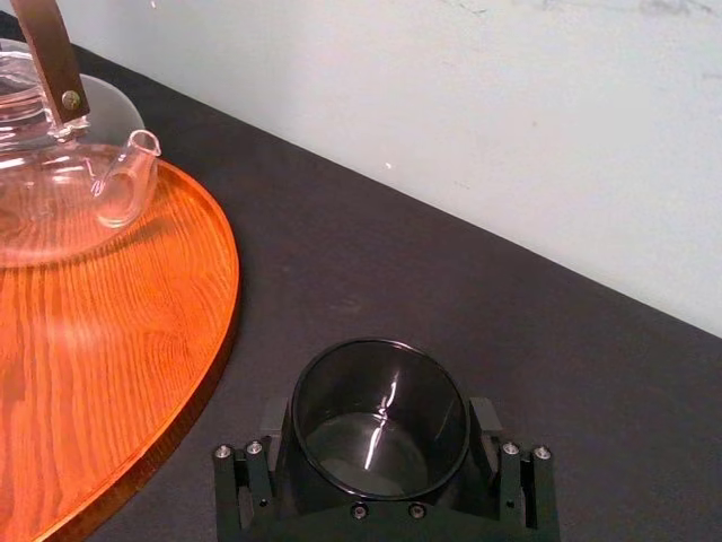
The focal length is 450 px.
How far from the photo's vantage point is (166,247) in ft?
0.961

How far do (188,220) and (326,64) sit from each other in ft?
0.571

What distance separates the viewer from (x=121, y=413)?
207 millimetres

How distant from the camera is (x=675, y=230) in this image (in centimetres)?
29.1

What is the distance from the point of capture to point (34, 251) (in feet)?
0.816

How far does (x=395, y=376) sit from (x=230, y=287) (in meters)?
0.118

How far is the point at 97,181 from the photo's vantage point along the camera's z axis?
0.249 meters

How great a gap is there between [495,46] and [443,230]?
13.2 centimetres

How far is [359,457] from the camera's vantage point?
0.617ft

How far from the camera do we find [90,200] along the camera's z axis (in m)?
0.250

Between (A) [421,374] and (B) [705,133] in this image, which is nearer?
(A) [421,374]

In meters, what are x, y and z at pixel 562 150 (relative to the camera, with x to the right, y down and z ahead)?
(0.137, -0.087, 0.304)

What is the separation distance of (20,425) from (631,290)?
14.95 inches

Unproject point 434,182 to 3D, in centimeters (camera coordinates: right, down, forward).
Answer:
(6.0, -8.0, 37.1)

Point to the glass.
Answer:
[378, 413]

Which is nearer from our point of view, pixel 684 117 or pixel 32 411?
pixel 32 411

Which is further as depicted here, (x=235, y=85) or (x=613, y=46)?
(x=235, y=85)

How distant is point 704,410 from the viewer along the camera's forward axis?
25.3cm
